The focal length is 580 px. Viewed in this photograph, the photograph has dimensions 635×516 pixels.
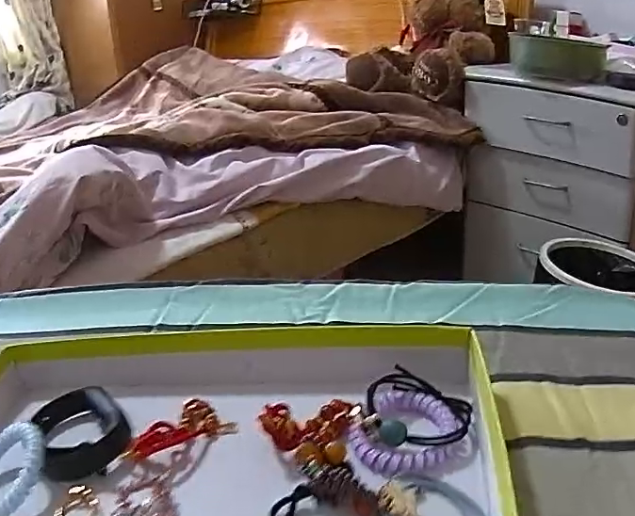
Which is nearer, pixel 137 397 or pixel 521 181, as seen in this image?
pixel 137 397

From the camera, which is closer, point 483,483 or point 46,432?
point 483,483

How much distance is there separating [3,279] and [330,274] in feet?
2.058

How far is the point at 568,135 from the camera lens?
3.454 feet

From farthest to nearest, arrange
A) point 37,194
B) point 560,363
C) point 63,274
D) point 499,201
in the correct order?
point 499,201 > point 63,274 > point 37,194 > point 560,363

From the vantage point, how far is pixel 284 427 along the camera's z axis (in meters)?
0.249

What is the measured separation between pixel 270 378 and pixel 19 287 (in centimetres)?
54.1

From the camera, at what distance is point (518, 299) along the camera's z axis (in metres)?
0.364

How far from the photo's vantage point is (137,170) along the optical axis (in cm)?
89.1

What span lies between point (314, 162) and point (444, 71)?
38.6cm

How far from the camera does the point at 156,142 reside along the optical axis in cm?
96.2

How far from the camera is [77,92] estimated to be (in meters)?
2.580

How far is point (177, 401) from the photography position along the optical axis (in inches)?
11.82

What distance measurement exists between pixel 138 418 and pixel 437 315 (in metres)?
0.191

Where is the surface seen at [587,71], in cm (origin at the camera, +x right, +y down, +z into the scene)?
(51.5, -40.0, 102.6)

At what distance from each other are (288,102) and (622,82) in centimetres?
72.6

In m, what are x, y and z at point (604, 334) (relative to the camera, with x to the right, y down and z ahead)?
(0.179, 0.041, 0.329)

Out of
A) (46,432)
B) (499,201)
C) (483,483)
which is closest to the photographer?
(483,483)

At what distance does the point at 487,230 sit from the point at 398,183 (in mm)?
298

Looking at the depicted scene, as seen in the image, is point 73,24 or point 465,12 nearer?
point 465,12

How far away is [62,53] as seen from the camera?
2545 mm

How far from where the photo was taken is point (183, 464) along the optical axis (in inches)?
10.03

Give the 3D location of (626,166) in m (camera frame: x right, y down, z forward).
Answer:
(0.575, -0.205, 0.991)
